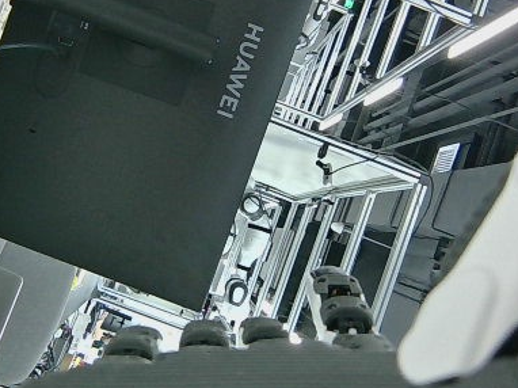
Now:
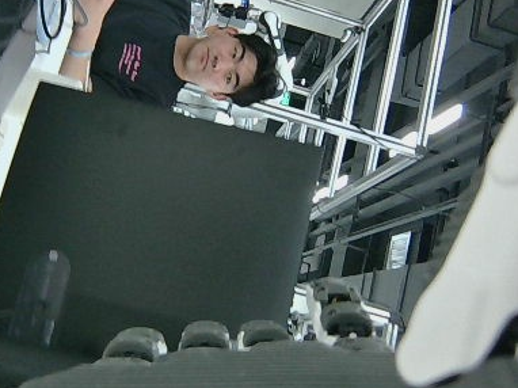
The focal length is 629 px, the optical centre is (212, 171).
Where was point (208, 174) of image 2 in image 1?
out of view
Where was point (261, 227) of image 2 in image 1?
out of view
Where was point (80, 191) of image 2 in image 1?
out of view
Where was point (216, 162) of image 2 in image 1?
out of view
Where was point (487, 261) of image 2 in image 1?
on the gripper
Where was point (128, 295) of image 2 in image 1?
out of view
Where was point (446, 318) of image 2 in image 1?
on the gripper
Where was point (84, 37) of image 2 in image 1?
out of view
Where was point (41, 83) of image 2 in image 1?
out of view
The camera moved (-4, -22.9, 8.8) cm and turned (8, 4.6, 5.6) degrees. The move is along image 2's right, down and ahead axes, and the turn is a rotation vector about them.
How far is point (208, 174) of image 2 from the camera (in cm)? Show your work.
In image 1: out of view, so can't triangulate
Depth by eye ≈ 65.1 cm
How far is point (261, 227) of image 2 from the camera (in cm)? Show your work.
In image 1: out of view, so can't triangulate
Depth by eye ≈ 64.0 cm
